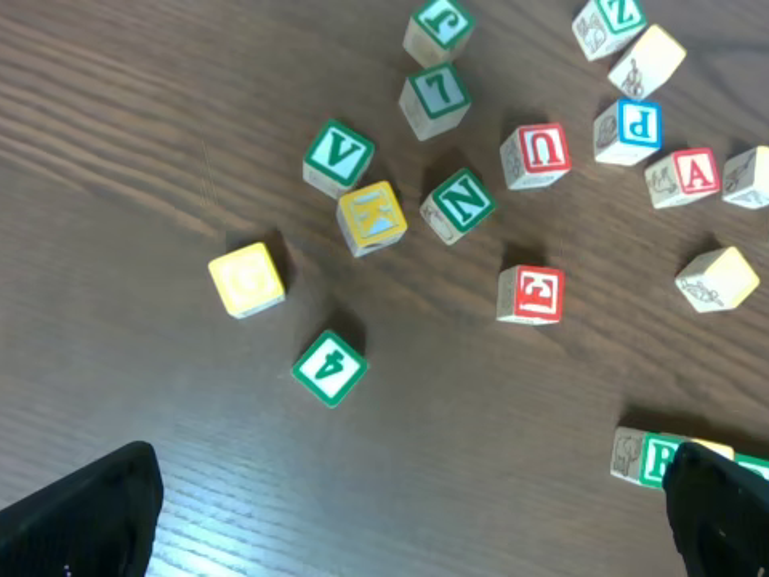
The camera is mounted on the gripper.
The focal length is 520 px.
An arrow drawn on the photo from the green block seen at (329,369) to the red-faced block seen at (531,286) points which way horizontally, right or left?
right

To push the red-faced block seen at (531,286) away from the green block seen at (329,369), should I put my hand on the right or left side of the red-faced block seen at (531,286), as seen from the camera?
left

